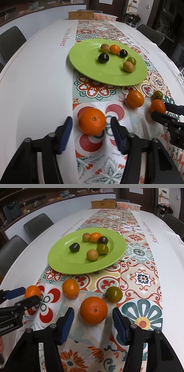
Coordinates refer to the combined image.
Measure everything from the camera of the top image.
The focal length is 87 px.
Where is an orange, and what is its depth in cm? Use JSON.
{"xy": [92, 123], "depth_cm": 10.3}
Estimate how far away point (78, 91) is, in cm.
16.2
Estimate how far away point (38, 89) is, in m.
0.159
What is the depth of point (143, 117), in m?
0.145
